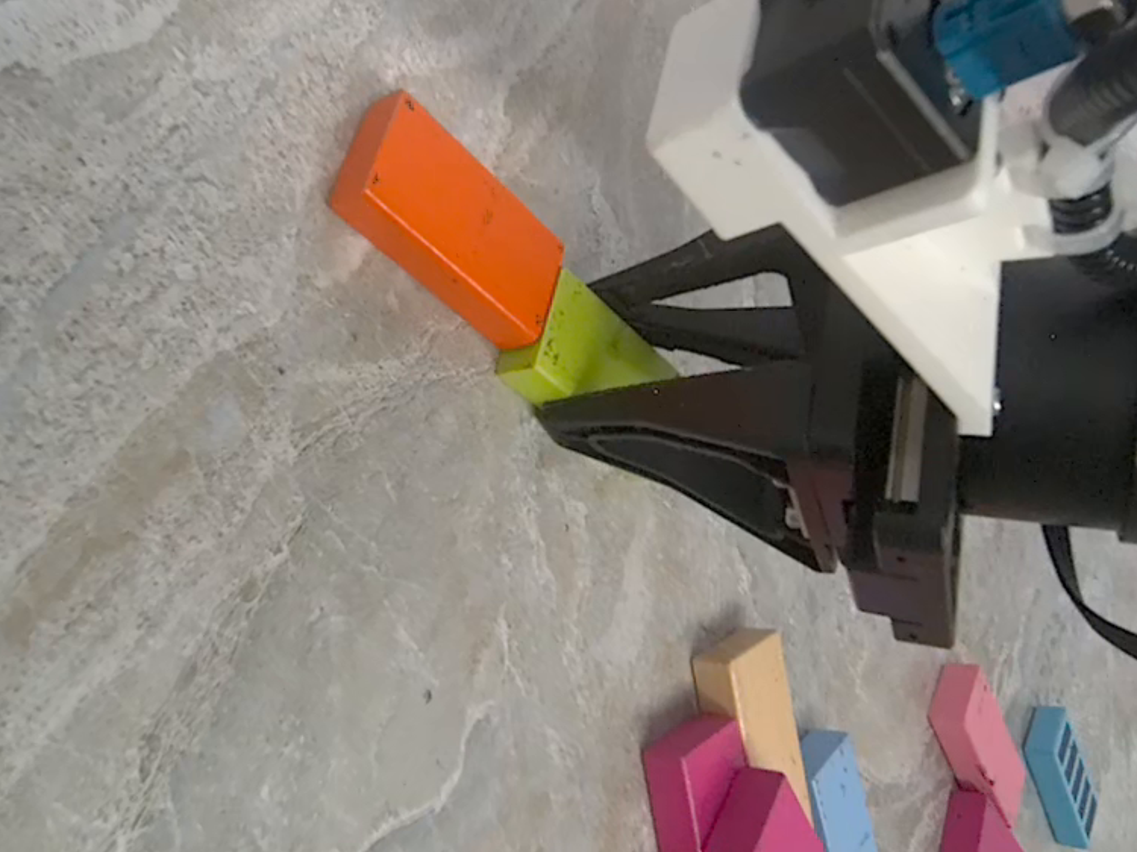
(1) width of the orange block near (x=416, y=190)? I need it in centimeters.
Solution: My estimate is 3.1 centimeters.
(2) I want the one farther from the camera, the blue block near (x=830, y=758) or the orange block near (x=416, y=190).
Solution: The blue block is deeper.
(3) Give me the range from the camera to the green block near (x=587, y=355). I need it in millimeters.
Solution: Roughly 271 millimeters.
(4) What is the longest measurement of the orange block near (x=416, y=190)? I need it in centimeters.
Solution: 6.3 centimeters.
